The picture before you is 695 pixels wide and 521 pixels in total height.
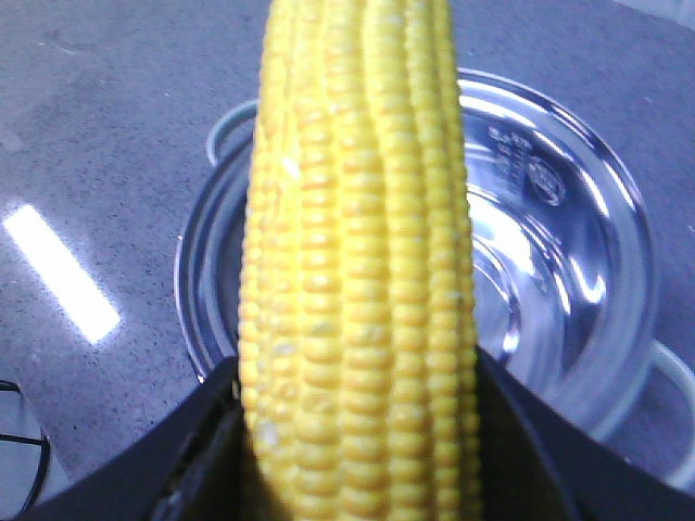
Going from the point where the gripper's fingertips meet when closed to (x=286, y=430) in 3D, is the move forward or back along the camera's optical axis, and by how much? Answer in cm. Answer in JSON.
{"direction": "back", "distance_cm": 2.9}

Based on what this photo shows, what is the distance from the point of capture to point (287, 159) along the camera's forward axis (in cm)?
9.7

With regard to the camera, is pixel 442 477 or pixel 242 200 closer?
pixel 442 477

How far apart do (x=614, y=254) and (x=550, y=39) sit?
0.352 m

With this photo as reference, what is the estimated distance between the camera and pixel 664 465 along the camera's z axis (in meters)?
0.317

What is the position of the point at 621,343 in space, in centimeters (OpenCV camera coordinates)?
(11.7, 4.0, 22.7)

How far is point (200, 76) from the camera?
584 mm

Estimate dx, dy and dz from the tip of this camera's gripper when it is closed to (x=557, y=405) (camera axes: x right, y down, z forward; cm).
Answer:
(8.5, 3.3, 10.5)

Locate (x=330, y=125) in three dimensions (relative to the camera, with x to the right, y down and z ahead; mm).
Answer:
(-2, -22, 96)

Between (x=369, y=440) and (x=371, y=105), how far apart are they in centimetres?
5.8

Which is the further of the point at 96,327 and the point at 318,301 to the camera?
the point at 96,327

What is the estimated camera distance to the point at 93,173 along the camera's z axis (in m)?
0.527

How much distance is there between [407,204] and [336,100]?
0.076 ft

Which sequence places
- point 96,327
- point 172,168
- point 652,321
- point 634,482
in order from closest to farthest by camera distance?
point 634,482 < point 652,321 < point 96,327 < point 172,168

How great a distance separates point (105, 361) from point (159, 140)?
0.233 meters

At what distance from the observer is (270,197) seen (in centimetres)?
9.9

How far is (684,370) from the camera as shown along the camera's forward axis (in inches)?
8.97

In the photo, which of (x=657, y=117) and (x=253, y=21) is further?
(x=253, y=21)

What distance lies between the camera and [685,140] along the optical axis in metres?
0.440

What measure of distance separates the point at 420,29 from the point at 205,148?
44.8cm

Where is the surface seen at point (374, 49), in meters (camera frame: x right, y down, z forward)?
(0.006, -0.037, 0.100)

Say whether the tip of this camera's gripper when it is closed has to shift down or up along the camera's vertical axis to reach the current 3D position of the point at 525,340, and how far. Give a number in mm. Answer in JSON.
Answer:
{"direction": "down", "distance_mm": 23}

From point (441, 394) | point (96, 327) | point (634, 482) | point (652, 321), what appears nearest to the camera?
point (634, 482)

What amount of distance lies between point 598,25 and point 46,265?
565 millimetres

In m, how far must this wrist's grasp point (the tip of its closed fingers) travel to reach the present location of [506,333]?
0.237

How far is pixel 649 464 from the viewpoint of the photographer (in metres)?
0.319

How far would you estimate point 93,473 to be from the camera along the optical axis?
0.072m
